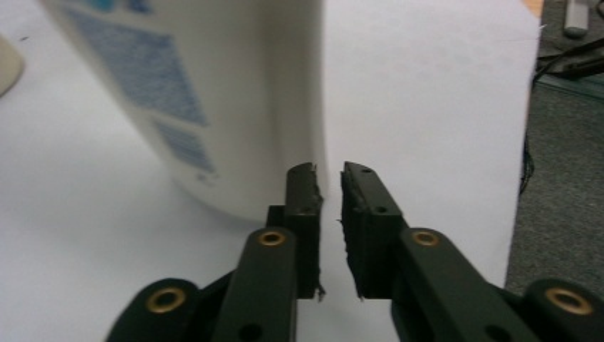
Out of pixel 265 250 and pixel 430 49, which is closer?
pixel 265 250

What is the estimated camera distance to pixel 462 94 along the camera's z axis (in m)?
0.212

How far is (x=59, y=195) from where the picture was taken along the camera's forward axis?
187mm

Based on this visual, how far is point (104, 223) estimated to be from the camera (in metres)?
0.177

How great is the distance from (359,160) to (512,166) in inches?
3.55

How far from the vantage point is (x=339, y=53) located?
0.237 meters

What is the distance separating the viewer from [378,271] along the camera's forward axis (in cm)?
7.6

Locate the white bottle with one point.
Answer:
(214,91)

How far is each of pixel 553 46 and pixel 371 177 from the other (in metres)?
1.487

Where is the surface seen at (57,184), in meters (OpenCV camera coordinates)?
(-0.152, 0.009, 0.191)

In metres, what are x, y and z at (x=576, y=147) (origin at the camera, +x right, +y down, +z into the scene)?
(0.837, -0.070, 0.936)

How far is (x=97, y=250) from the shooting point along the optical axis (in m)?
0.170

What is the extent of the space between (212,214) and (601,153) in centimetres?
121.1

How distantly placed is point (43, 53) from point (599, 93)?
4.761 feet

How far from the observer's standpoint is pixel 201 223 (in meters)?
0.175

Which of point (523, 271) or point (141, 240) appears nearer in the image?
point (141, 240)

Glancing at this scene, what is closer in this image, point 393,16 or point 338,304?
point 338,304

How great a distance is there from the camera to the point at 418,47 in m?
0.236
